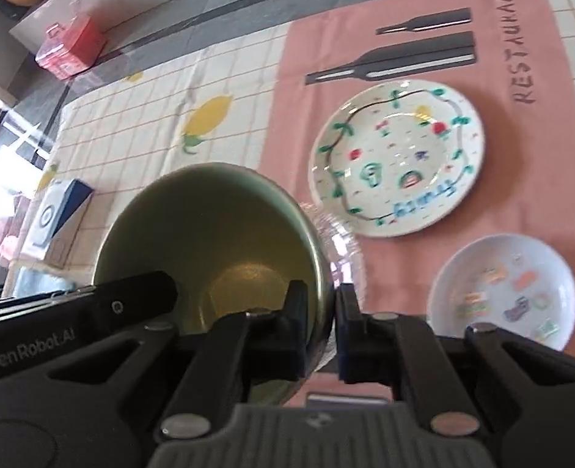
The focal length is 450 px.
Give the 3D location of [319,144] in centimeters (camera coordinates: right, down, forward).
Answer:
(2.9, -8.0, 40.2)

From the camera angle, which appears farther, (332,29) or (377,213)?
(332,29)

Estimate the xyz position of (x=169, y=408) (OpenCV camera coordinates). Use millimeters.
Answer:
(-18, 26, 63)

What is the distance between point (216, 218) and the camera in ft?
0.571

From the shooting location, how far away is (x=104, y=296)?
158 millimetres

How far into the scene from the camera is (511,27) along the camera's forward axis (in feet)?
1.178

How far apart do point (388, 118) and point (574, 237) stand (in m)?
0.189

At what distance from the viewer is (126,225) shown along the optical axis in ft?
0.565

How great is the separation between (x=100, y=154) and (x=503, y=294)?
54.9cm

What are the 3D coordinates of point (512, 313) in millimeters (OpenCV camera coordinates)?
(146, 56, 274)

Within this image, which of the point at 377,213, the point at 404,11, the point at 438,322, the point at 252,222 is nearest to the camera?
the point at 252,222

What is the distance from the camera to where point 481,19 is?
0.382 metres

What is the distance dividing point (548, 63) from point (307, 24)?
11.23 inches

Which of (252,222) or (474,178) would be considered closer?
(252,222)

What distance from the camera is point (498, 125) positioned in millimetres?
334

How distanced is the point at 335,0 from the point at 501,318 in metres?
1.114

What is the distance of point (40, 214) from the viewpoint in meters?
0.576

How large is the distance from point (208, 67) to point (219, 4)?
1.053 meters

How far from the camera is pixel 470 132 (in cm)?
33.4

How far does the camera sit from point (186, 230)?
17.7 cm

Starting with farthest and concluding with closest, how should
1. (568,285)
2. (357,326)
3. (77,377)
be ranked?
(568,285) > (357,326) > (77,377)

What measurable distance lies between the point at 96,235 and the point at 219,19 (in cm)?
110.2

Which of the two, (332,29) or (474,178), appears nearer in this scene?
(474,178)
